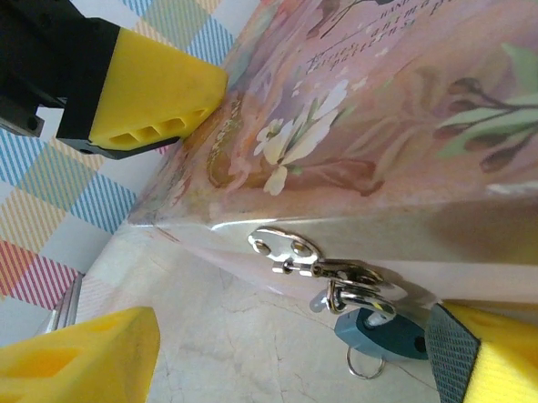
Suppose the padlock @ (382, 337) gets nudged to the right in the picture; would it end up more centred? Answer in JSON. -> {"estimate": "no"}
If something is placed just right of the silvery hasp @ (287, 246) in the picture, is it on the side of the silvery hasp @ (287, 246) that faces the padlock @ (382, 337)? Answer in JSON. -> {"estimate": "yes"}
